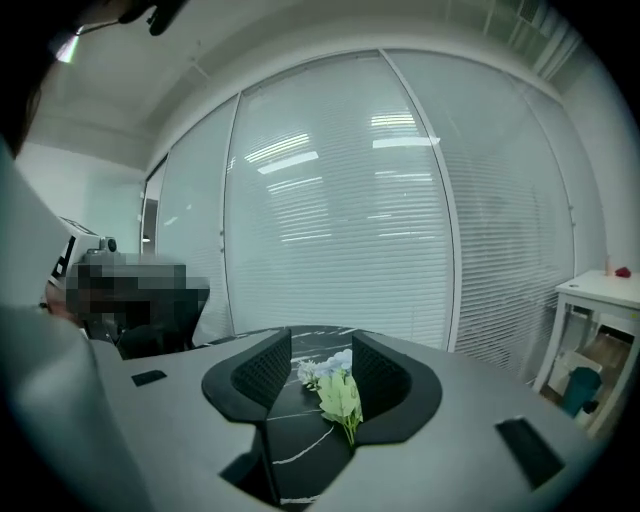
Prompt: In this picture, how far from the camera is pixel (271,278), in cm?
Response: 67.3 cm

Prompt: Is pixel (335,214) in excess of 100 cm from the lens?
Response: no

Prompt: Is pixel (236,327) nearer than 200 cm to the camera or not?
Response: yes

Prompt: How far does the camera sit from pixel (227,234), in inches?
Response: 28.7 in

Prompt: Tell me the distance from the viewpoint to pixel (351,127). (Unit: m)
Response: 0.560 m

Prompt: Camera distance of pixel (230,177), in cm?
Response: 72.8 cm

